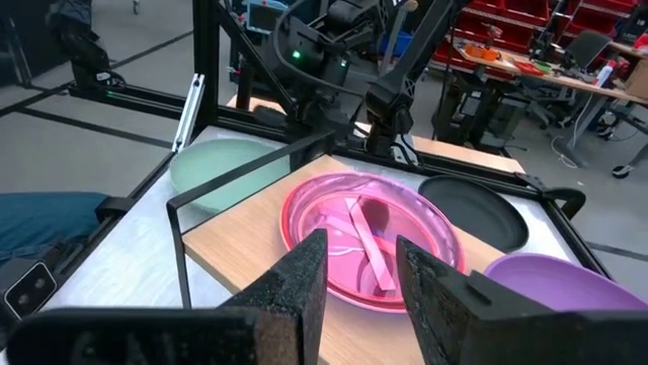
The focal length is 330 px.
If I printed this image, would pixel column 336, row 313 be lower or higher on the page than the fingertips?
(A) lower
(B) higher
(A) lower
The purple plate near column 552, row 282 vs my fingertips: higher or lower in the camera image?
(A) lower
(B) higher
(A) lower
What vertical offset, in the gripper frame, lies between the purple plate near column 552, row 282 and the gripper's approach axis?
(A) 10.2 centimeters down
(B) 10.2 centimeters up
(A) 10.2 centimeters down
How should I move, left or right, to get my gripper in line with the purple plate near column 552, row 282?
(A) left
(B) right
(B) right
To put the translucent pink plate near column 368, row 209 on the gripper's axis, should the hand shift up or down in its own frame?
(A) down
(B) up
(A) down
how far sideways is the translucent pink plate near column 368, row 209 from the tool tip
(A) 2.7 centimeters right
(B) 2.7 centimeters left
(A) 2.7 centimeters right
